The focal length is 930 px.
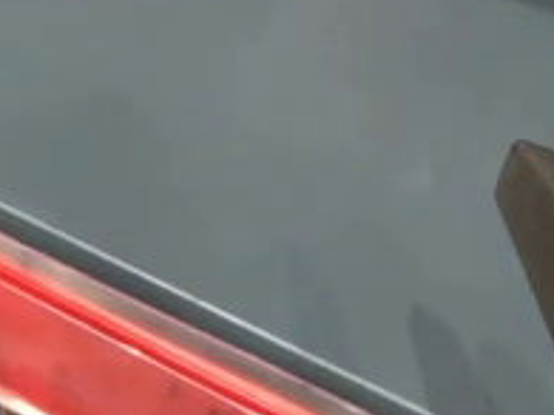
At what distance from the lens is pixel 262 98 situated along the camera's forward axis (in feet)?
0.917

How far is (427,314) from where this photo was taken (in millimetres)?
249

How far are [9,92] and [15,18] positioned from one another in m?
0.030

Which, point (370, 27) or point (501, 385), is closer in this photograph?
point (501, 385)

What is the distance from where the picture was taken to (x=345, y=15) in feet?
1.005

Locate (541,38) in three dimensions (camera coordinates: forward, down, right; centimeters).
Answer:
(31.6, -5.4, 8.1)

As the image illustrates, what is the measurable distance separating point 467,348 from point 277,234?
55 millimetres

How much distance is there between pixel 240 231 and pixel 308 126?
44 millimetres

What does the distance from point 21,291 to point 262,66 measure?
10.1 cm

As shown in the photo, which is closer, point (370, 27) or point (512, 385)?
point (512, 385)

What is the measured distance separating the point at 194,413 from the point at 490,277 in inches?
3.36

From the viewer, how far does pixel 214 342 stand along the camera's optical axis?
236 millimetres

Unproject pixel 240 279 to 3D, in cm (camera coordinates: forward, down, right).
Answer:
(24.4, 1.9, -1.1)

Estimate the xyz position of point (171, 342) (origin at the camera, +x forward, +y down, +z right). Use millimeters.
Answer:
(239, 35, -28)

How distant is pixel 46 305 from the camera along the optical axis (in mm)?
244

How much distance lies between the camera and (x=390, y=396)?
9.23 inches

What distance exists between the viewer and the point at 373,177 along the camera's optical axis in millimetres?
271

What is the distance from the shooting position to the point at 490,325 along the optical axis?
251mm

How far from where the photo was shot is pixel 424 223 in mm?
265

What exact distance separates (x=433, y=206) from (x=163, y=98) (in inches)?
3.21
